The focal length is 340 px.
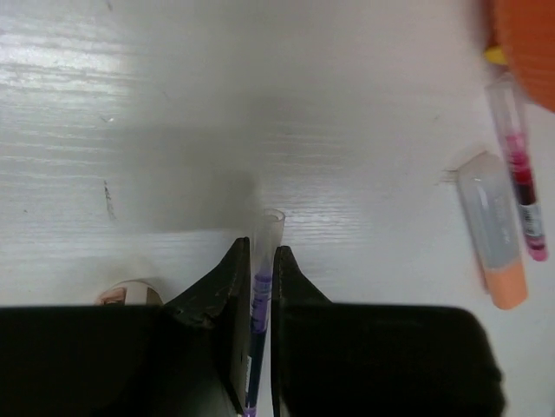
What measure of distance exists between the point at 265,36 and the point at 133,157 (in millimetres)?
68

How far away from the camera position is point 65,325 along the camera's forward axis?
0.033 m

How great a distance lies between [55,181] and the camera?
0.415 ft

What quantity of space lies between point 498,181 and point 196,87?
0.164m

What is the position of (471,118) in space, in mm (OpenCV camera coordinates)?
(97, -47, 169)

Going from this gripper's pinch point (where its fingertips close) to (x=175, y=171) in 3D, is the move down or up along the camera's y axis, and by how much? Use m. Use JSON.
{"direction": "up", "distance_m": 0.033}

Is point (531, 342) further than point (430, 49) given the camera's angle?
Yes

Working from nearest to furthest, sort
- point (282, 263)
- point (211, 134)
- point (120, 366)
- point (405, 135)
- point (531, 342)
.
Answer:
point (120, 366)
point (282, 263)
point (211, 134)
point (405, 135)
point (531, 342)

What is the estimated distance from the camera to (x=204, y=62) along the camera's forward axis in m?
0.123

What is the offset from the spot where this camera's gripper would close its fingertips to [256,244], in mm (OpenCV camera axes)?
(-4, -1, 11)

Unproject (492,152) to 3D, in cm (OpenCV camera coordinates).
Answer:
(11.8, -3.2, 18.4)

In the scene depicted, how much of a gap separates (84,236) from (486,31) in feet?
0.641

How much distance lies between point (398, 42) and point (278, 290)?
11.6 centimetres

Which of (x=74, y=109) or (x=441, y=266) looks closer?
(x=74, y=109)

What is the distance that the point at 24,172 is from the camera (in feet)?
0.401

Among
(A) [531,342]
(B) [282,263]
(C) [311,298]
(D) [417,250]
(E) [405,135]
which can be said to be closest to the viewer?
(C) [311,298]

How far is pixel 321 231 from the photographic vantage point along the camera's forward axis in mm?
173

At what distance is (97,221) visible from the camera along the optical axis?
138 millimetres

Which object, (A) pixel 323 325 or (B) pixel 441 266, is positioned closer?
(A) pixel 323 325

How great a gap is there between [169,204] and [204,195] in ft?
0.049

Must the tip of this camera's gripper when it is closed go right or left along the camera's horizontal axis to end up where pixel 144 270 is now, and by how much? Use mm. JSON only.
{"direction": "left", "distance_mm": 54}

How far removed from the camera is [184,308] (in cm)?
7.5

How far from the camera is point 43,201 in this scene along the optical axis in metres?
0.129

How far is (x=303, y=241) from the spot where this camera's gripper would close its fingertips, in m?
0.030

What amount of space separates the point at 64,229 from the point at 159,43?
0.266ft

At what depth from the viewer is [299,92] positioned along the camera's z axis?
0.138 metres

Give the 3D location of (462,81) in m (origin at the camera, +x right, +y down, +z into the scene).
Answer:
(0.087, -0.061, 0.158)
